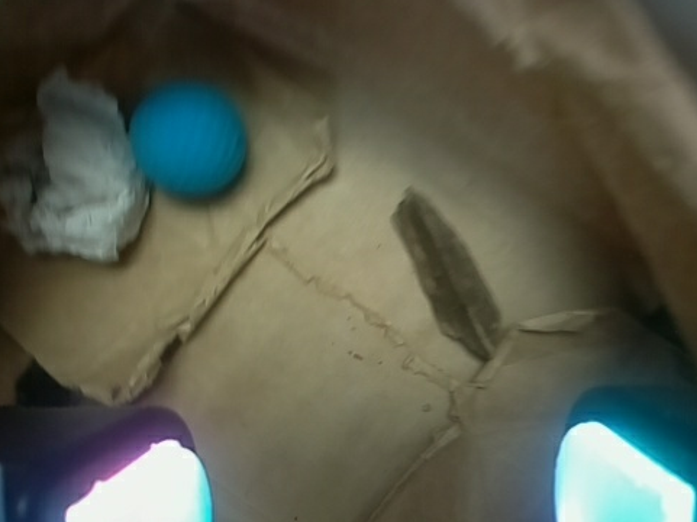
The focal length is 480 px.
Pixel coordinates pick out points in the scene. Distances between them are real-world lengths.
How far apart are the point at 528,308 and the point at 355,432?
86 mm

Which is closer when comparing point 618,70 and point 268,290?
point 618,70

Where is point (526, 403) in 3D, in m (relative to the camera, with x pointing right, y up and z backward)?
(0.071, -0.057, -0.188)

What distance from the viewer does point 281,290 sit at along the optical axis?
19.4cm

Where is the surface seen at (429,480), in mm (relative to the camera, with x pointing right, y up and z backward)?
(33, -88, -189)

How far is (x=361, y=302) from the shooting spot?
0.194m

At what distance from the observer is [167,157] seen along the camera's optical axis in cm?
16.5

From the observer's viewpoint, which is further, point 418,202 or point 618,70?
point 418,202

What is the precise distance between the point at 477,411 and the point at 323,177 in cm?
11.3

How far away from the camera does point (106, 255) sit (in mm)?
175

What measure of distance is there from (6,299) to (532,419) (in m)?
0.221

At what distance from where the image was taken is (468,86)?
0.186m

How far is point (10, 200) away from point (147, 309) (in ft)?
0.205

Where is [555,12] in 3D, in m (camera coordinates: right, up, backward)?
(0.047, 0.057, -0.106)

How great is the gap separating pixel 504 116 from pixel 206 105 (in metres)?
0.116

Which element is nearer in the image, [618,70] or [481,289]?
[618,70]

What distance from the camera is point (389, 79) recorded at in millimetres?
189

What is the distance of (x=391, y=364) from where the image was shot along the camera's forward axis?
193 mm

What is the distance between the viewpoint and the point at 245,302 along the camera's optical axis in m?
0.193

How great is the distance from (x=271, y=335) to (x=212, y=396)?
0.035 meters

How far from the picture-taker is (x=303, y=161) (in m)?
0.193
